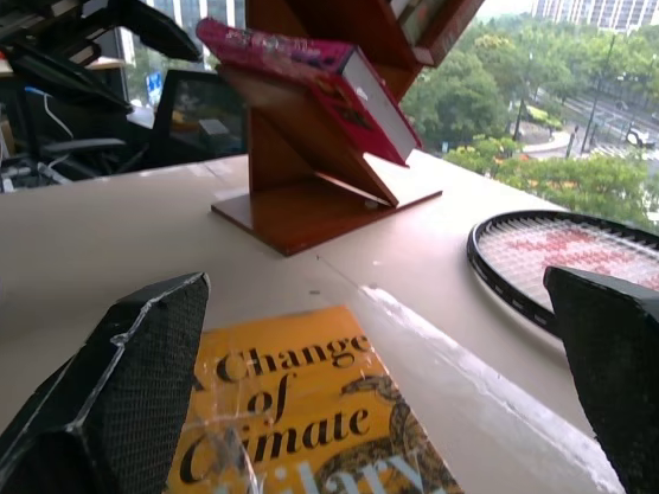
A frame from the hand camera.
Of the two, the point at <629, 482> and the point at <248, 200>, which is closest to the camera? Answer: the point at <629, 482>
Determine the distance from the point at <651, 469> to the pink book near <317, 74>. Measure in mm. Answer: 358 millimeters
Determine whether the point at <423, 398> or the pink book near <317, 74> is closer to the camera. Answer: the point at <423, 398>
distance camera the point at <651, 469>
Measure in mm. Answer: 68 millimeters
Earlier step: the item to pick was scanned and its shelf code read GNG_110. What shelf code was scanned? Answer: GNG_110
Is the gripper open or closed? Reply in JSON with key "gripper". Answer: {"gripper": "open"}
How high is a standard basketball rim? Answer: 10 feet (about 3.05 m)
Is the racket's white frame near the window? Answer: The racket is near the window, but its frame is black, not white.
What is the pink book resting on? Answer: The pink book is resting on a brown wooden stand.
